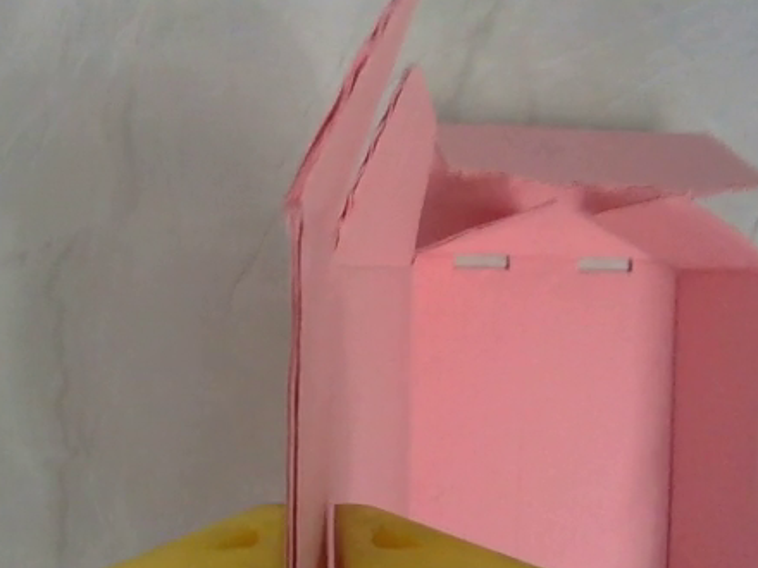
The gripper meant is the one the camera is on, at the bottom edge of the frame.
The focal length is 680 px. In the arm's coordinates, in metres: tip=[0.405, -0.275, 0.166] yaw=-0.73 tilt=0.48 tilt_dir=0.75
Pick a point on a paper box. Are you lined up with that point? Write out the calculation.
Paper box: pixel (534, 351)
Where the gripper would land: (290, 399)
Offset right in the picture ≈ 0.085 m
Offset up in the picture ≈ 0.016 m
Picture right, in the arm's axes = (cos(yaw), sin(yaw)) = (cos(-0.73), sin(-0.73)) = (0.745, -0.667)
Picture up, in the arm's axes = (-sin(yaw), cos(yaw)) = (0.667, 0.745)
Move = offset right × picture right + offset up × picture up = 0.085 × (0.745, -0.667) + 0.016 × (0.667, 0.745) = (0.074, -0.045) m
Goal = tip + move = (0.405, -0.275) + (0.074, -0.045) = (0.479, -0.320) m
Distance to move = √(0.074² + (-0.045)²) = 0.087 m
Lined up (within 0.02 m)? 0.087 ≥ 0.02, so no
